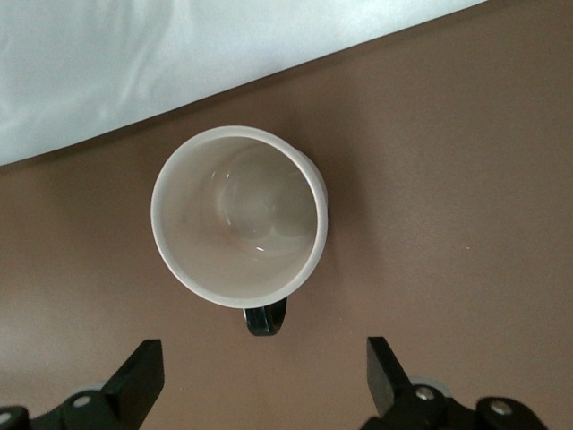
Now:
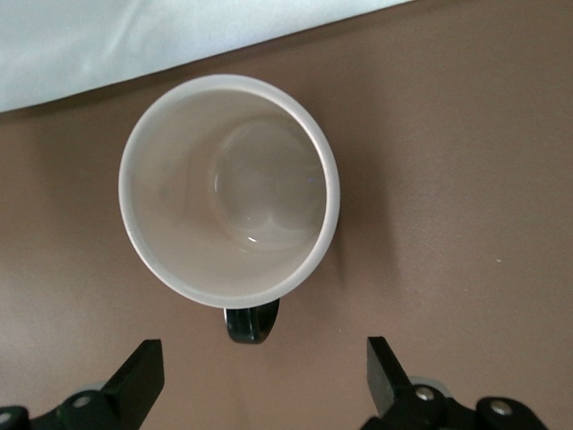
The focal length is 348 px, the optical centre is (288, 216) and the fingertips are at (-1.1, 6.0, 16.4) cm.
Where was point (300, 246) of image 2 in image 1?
[300, 251]
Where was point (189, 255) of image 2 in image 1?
[210, 268]
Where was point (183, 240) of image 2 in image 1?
[204, 256]
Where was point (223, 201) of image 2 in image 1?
[231, 219]
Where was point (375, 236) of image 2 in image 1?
[362, 235]
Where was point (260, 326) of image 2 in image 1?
[273, 320]
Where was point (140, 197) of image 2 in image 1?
[167, 225]
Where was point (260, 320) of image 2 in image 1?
[273, 315]
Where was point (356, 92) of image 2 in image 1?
[335, 116]
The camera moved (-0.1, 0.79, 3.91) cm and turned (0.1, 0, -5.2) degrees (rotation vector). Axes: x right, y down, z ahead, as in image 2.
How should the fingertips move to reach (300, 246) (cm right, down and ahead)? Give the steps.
Same point in image 1: (300, 251)
Lens distortion: small
Corrected for the turn = (300, 251) rotated by (-0.1, 0, 5.2) degrees = (297, 253)
Disparity in y = 253 - 246 = 7 px, too small to triangulate
Estimated depth ≈ 21.9 cm
Right of the camera = (x - centre x) × depth / focal length = (300 - 288) × 21.9 / 348 = 0.8 cm
Down from the camera = (y - centre y) × depth / focal length = (246 - 216) × 21.9 / 348 = 1.9 cm
Offset = (right, down, depth) - fingertips = (0.8, 1.9, 21.9) - (-1.1, 6.0, 16.4) = (1.9, -4.1, 5.5) cm
If I closed now, would that point be between the fingertips? no
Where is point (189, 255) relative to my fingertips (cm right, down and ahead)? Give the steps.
Same point in image 1: (210, 268)
Lens distortion: small
Corrected for the turn = (210, 268) rotated by (-0.1, 0, 5.2) degrees = (206, 261)
Disparity in x = 206 - 189 = 17 px
Pixels from centre = 206 - 288 = -82 px
Depth = (focal length × move right - pixels from centre × move ahead) / disparity = (348 × (-0.1) - (-82) × 3.91) / 17 = (-34.8 - (-320.62)) / 17 = 285.82 / 17 = 16.8 cm
Right of the camera = (x - centre x) × depth / focal length = (189 - 288) × 16.8 / 348 = -4.8 cm
Down from the camera = (y - centre y) × depth / focal length = (255 - 216) × 16.8 / 348 = 1.9 cm
Offset = (right, down, depth) - fingertips = (-4.8, 1.9, 16.8) - (-1.1, 6.0, 16.4) = (-3.7, -4.1, 0.4) cm
If I closed now, would that point be between the fingertips? no
